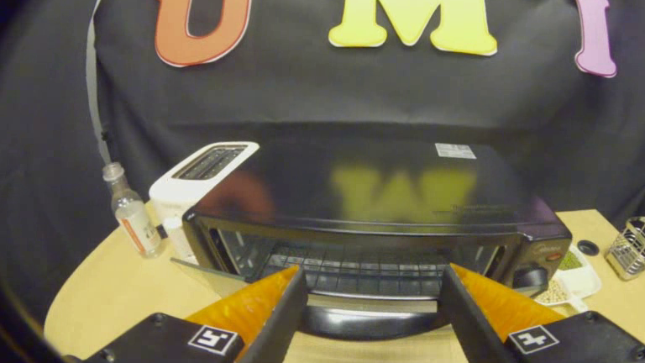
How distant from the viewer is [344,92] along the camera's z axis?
50.7 centimetres

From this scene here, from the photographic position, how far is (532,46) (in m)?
0.371

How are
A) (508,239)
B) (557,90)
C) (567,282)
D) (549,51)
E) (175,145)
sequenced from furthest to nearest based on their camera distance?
1. (175,145)
2. (557,90)
3. (549,51)
4. (567,282)
5. (508,239)

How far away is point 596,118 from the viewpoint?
391 millimetres

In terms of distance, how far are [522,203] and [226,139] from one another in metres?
0.576

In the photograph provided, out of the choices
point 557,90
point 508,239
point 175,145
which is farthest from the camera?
point 175,145

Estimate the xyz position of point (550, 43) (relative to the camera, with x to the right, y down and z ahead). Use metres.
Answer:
(0.479, -0.351, 0.350)

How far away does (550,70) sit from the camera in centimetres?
38.1

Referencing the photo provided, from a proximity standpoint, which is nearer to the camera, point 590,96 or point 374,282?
point 374,282

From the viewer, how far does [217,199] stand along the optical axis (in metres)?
0.232

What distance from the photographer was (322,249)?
36.6cm

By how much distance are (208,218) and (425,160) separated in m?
0.234

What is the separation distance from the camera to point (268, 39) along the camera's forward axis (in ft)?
1.576

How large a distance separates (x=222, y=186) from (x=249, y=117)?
34.9 centimetres

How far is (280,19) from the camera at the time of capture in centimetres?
45.8

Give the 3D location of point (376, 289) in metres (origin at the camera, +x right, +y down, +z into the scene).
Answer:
(0.061, 0.154, 0.305)

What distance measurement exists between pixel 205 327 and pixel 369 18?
56.8 cm

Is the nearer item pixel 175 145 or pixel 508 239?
pixel 508 239

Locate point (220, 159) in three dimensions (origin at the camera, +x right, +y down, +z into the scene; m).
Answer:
(-0.172, -0.039, 0.427)

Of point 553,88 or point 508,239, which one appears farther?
point 553,88

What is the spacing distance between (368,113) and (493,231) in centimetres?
40.8

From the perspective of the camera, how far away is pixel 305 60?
0.492 m

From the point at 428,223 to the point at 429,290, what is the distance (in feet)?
0.533
